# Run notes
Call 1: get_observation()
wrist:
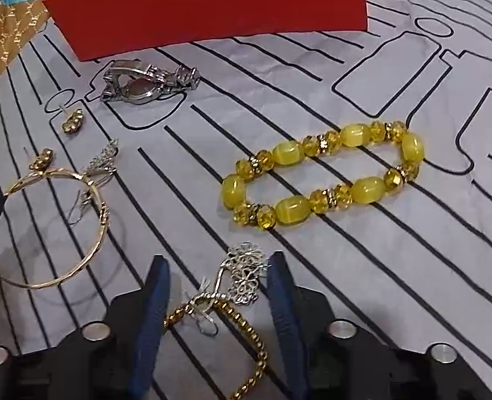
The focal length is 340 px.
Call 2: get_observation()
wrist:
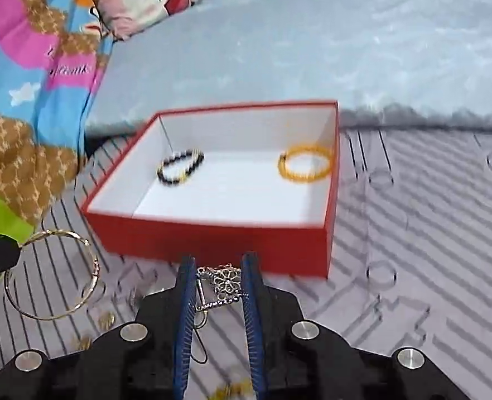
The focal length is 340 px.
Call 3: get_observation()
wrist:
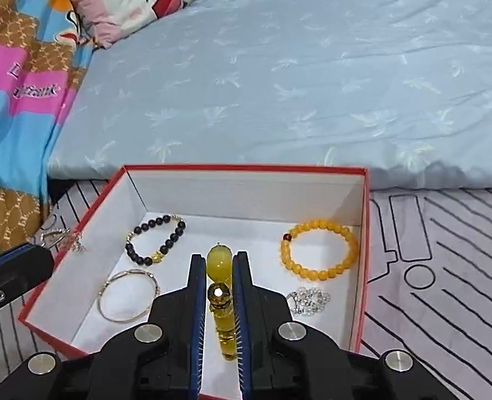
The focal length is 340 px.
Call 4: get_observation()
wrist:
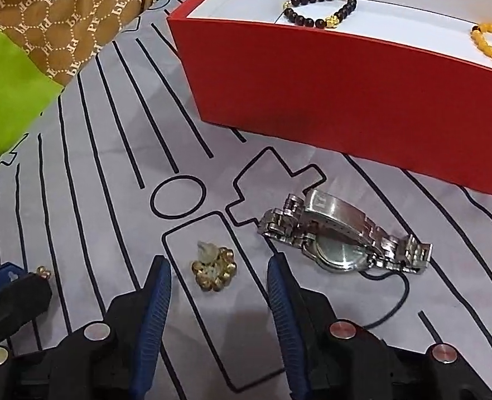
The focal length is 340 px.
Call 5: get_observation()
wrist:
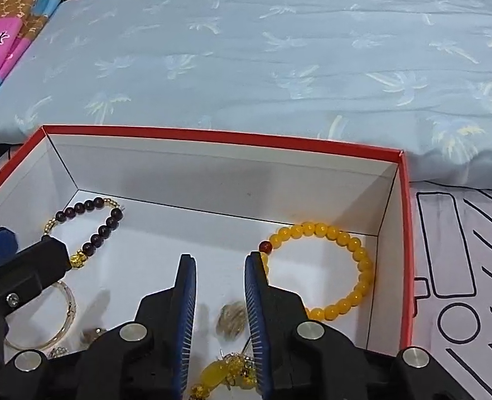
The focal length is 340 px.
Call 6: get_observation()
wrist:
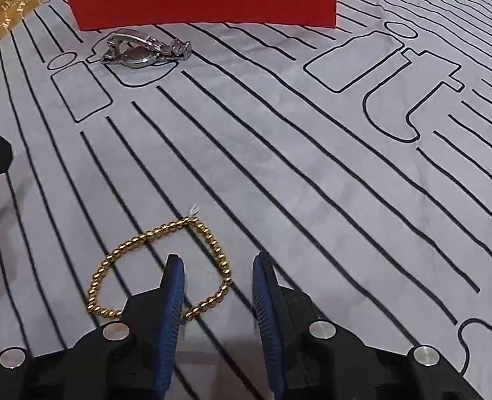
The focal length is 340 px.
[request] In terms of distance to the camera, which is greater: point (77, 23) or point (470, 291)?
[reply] point (77, 23)
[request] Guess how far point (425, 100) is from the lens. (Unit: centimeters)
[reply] 17.7
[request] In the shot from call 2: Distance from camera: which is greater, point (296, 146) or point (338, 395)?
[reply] point (296, 146)
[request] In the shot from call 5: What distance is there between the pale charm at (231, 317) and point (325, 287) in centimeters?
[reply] 5.1
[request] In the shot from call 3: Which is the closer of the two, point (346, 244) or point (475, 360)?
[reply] point (475, 360)
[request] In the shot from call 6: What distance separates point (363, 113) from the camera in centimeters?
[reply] 17.5
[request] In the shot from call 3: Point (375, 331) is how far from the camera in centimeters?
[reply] 22.5
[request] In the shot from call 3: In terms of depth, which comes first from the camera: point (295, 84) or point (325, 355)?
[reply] point (325, 355)
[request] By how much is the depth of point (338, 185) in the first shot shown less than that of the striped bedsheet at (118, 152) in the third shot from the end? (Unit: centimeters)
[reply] 4.9
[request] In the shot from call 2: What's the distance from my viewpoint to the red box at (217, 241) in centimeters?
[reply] 27.2
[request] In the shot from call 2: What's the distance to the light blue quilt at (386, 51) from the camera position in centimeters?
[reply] 49.9
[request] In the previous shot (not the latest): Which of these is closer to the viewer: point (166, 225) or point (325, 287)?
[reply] point (325, 287)
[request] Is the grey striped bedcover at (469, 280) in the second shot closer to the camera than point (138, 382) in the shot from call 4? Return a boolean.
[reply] False
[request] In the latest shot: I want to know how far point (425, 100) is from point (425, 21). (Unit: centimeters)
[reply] 10.2
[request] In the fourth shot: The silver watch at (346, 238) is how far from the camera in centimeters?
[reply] 13.4
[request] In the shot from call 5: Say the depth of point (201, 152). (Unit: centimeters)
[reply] 18.4
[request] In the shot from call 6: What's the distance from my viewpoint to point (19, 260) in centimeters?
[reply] 14.5
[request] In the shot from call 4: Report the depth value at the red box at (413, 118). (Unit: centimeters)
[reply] 12.4
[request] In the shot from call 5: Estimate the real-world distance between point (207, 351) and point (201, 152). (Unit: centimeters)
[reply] 10.4
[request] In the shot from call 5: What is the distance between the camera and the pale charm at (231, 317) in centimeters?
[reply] 17.3
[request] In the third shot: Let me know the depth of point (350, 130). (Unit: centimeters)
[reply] 34.1
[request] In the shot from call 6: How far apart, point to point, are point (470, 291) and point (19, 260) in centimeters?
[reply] 20.9
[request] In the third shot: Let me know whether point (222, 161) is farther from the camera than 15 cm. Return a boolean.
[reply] True
